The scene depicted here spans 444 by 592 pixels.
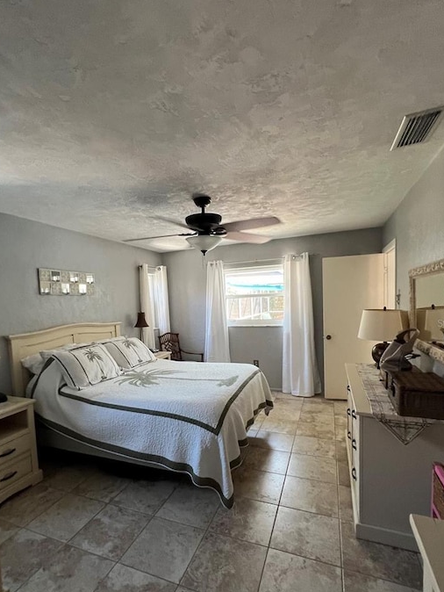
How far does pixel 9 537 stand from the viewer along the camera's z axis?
1.69 meters

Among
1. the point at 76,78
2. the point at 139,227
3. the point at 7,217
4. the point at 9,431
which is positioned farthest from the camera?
the point at 139,227

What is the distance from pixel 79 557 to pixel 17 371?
181 cm

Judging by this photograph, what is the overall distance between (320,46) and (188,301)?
171 inches

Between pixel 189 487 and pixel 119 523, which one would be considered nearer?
pixel 119 523

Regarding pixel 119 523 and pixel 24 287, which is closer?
pixel 119 523

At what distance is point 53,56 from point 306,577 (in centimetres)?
262

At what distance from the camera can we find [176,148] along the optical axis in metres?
1.81

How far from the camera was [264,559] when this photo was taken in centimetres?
160

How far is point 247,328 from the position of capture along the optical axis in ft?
16.3

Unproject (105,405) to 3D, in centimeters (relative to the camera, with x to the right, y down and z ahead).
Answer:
(-98, 92, 234)

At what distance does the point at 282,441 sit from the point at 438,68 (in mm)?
2957

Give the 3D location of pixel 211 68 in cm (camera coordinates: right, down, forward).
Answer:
(-5, -87, 124)

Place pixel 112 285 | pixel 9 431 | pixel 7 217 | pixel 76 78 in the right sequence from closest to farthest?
pixel 76 78 < pixel 9 431 < pixel 7 217 < pixel 112 285

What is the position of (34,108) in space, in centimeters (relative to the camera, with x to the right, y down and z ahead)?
(-86, -84, 138)

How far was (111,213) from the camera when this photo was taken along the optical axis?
2.98 meters

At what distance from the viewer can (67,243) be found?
3.51 meters

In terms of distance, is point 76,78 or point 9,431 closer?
point 76,78

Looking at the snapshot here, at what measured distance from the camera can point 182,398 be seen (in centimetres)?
231

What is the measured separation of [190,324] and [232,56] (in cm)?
438

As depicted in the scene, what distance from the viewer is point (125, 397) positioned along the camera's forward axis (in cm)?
240

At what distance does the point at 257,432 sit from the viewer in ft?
10.6

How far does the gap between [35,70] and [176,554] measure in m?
2.46
